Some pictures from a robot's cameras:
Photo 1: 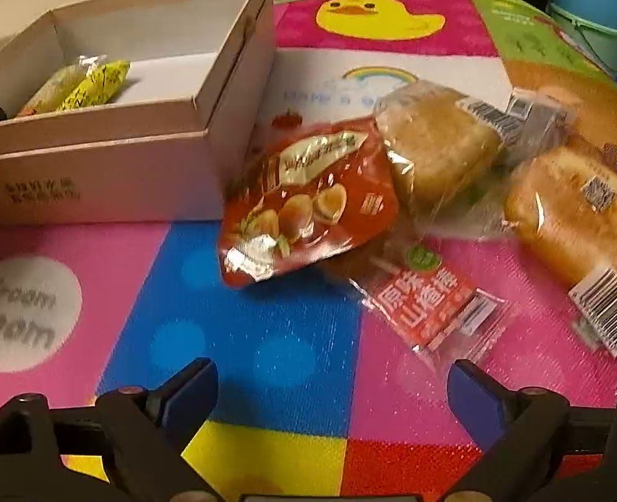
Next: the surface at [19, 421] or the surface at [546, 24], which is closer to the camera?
The closer one is the surface at [19, 421].

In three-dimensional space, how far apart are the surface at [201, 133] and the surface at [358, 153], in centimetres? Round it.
Roughly 6 cm.

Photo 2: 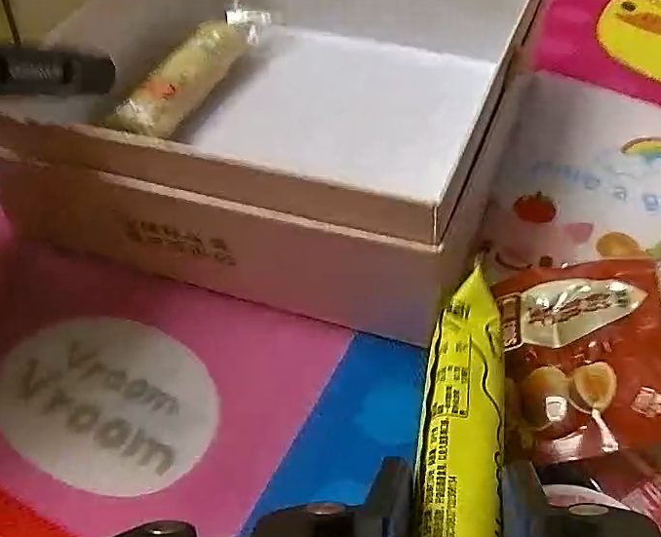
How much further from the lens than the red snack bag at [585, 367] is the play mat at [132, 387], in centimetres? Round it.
4 cm.

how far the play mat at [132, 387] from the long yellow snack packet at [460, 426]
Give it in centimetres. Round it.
Estimated: 15 cm.

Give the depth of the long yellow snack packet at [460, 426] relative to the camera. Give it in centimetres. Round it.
Close to 14 cm.

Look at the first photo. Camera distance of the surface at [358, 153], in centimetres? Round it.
About 19 cm.

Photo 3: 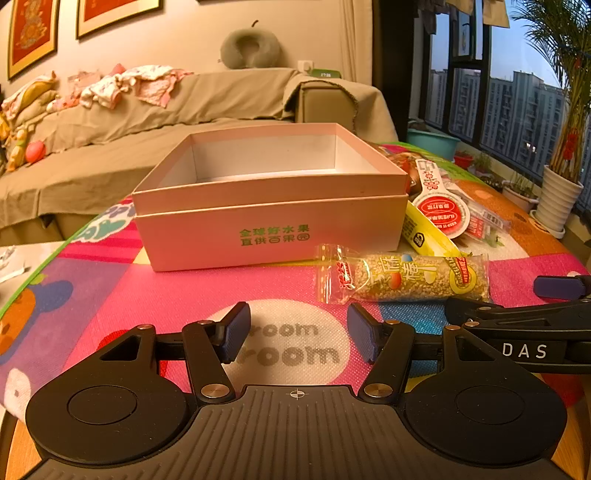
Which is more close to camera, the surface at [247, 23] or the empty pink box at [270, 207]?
The empty pink box at [270, 207] sits closer.

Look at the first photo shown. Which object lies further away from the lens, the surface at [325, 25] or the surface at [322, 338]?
It's the surface at [325, 25].

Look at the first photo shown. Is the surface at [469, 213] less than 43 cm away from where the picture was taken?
yes

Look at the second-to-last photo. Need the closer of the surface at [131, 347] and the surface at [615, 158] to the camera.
Pretty sure it's the surface at [131, 347].

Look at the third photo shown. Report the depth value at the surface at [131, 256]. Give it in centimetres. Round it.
It's roughly 21 cm from the lens.

